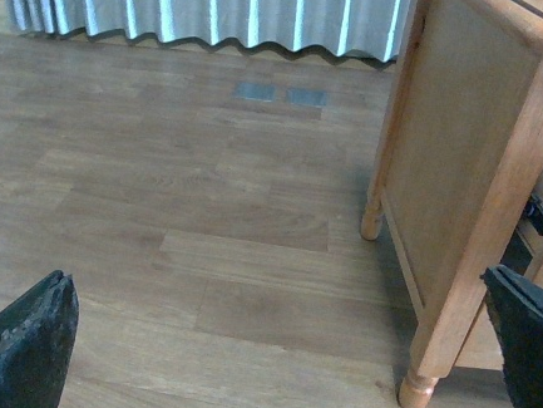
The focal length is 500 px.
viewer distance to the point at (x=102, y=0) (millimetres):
1956
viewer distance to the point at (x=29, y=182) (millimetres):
1128
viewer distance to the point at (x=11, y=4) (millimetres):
1968
